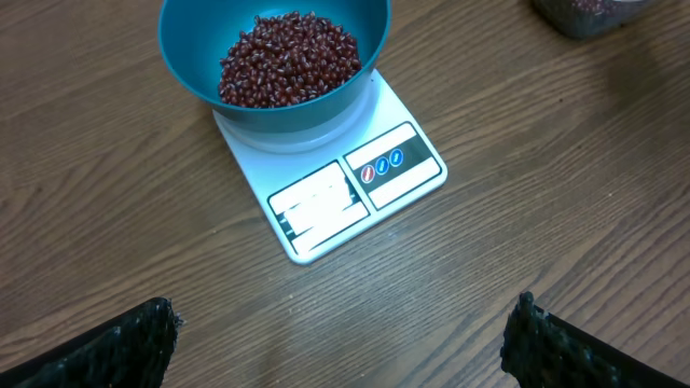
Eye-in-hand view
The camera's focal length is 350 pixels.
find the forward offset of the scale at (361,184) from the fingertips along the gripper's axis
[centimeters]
19.7 cm
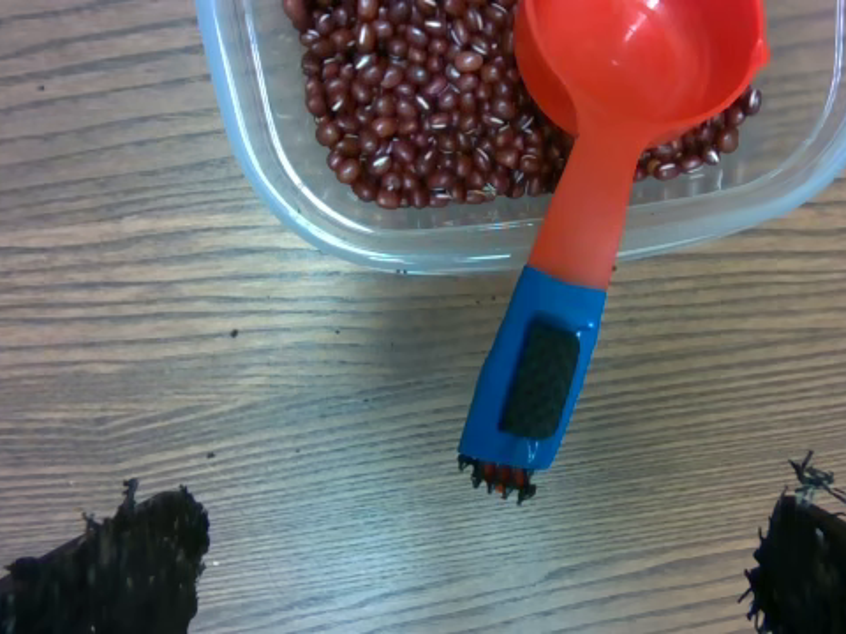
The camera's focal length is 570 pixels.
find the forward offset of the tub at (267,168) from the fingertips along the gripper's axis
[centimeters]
6.2 cm
